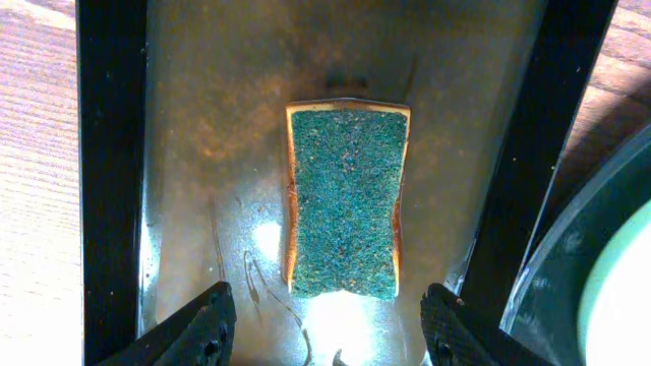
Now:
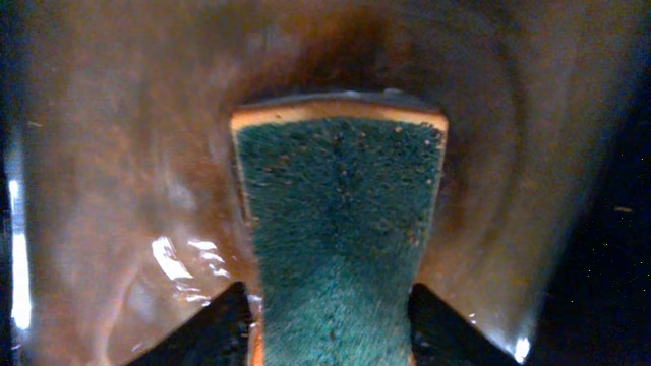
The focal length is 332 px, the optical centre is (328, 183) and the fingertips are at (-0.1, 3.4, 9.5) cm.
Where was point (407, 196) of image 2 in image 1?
[388, 153]
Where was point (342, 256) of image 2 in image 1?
[349, 195]
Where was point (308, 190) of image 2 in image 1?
[329, 150]
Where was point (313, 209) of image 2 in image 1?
[332, 162]
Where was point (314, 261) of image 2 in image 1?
[331, 196]
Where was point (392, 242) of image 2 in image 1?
[380, 180]
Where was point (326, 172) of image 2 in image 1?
[340, 141]
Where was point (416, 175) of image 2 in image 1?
[393, 140]
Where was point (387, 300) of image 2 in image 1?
[378, 217]
